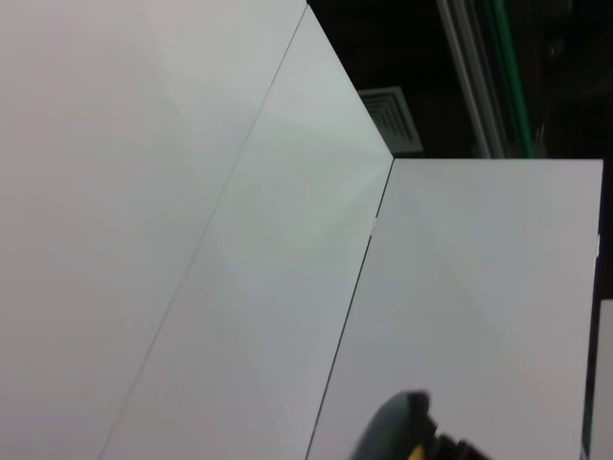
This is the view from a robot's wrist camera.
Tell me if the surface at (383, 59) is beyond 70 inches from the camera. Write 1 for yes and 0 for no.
1
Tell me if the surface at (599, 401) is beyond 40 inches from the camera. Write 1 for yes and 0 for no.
1
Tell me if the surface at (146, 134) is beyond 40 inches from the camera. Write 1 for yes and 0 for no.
0
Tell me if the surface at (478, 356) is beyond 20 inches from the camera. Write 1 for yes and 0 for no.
1
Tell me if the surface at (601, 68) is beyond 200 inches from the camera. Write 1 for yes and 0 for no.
0
